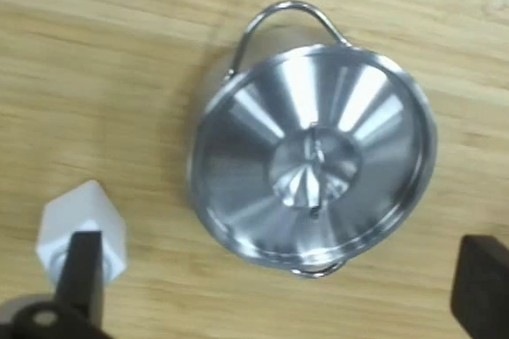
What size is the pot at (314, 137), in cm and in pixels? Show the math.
True size ≈ 12.3 cm
Opposite edges: (233, 251), (373, 52)
Size in the image = √((373 − 233)² + (251 − 52)²) = 243 px
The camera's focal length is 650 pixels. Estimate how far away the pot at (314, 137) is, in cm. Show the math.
Depth = focal length × true size / size in the image = 650 × 12.3 / 243 = 32.9 cm
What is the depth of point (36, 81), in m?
0.346
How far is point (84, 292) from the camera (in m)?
0.127
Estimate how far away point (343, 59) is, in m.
0.292
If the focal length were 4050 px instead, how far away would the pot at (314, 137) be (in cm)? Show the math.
Depth = focal length × true size / size in the image = 4050 × 12.3 / 243 = 205.0 cm
